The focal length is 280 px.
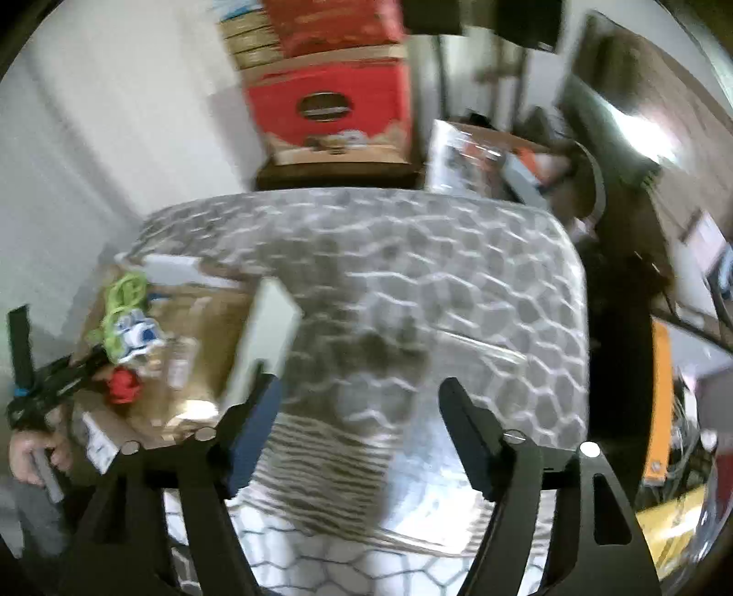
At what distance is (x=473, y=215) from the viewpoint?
264mm

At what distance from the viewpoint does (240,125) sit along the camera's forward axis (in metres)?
0.557

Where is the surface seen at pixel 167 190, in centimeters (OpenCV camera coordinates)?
(-36.2, -21.3, 40.8)

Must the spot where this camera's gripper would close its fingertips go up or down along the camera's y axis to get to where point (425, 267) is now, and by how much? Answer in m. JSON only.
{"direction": "up", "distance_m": 0.070}

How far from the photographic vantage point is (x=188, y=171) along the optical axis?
441 mm

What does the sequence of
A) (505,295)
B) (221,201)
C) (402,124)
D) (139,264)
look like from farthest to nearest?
(402,124) > (221,201) > (139,264) > (505,295)

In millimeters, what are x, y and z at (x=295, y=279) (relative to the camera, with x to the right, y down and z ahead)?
(-60, -23, 259)

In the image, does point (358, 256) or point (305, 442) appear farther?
point (358, 256)

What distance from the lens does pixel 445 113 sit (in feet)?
2.175

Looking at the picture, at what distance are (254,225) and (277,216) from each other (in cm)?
2.9

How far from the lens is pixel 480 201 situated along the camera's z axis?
272mm

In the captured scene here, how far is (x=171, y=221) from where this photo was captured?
0.345m

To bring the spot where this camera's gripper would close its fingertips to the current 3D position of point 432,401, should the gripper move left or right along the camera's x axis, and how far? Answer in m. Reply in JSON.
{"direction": "right", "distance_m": 0.052}

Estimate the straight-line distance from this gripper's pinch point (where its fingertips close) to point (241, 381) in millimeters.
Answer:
85

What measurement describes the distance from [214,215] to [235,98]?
44.4cm

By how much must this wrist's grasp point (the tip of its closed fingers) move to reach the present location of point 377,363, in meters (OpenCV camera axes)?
(0.012, 0.009, 0.084)

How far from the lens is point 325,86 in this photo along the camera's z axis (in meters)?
0.427

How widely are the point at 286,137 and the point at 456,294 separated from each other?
0.563m

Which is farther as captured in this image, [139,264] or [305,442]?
[139,264]

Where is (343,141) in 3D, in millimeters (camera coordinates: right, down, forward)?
(-37, -364, 557)

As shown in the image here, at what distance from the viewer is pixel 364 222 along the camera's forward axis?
276 millimetres

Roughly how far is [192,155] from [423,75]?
0.728 m

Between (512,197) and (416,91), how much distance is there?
1.849 ft

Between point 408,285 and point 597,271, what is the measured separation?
1.191 ft

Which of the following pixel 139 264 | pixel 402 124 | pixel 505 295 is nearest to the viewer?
pixel 505 295

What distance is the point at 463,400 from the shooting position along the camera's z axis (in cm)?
9.0
